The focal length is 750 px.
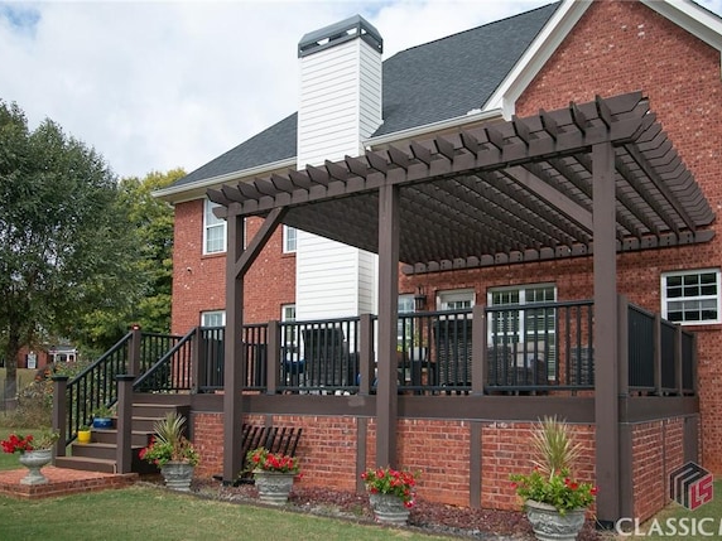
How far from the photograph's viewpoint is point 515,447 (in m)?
7.75

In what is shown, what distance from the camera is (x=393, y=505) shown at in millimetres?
7489

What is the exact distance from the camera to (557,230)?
11.6m

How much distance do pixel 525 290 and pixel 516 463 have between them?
246 inches

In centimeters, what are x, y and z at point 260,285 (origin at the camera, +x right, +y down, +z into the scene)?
(-238, 36, 1785)

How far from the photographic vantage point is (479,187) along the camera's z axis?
9.10m

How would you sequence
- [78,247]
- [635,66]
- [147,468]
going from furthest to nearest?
[78,247], [635,66], [147,468]

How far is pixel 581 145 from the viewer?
288 inches

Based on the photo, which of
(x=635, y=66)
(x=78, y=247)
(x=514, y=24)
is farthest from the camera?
(x=78, y=247)

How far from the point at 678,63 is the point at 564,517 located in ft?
27.9

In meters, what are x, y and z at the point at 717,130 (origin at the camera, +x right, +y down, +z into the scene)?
(5.51, -2.16, 11.57)

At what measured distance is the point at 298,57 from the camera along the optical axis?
1697 centimetres

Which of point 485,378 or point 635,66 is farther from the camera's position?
point 635,66

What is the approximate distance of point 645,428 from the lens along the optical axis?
7.61 meters

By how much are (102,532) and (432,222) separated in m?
6.28

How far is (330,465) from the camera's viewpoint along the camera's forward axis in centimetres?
918

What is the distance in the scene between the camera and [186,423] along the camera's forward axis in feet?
34.8

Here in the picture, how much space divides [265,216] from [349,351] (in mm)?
2160

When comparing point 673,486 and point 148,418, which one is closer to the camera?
point 673,486

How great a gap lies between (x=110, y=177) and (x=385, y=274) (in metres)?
17.8

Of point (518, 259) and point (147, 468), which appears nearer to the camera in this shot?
point (147, 468)

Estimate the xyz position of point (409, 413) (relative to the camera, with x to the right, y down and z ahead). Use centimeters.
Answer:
(56, 164, 863)

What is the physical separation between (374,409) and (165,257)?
1121 inches
